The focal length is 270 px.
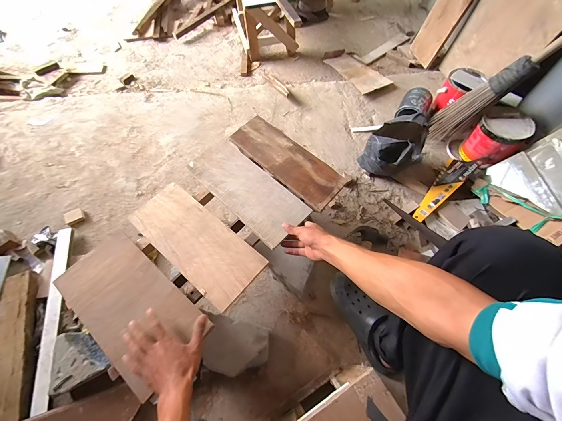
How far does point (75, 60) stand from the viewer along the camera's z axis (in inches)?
52.37

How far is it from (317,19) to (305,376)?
65.43 inches

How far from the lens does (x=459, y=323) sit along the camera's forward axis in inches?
11.84

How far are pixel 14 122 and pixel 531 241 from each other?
1.657 metres

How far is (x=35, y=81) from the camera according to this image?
121.2 cm

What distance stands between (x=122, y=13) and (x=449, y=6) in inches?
67.21

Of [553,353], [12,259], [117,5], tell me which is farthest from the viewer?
[117,5]

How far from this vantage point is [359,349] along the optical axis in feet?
2.342

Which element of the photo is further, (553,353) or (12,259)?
(12,259)

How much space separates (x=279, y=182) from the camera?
0.725m

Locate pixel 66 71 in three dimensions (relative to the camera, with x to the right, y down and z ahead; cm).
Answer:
(-101.8, -65.9, 126.7)

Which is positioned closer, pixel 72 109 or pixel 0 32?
pixel 72 109

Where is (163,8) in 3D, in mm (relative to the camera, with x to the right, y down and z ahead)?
(-642, -1102, 1456)

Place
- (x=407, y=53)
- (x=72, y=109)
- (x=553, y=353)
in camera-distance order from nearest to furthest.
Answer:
(x=553, y=353)
(x=72, y=109)
(x=407, y=53)

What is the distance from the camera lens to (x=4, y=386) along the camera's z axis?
643 millimetres

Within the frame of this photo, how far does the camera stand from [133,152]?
103.0 cm

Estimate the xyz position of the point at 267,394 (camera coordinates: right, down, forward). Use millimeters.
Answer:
(-35, 461, 669)

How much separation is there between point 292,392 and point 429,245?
0.578m

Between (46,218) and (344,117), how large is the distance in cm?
115.3

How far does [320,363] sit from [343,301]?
0.174 metres

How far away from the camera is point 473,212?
2.877 ft

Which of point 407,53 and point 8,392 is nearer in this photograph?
point 8,392

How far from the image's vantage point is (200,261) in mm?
620
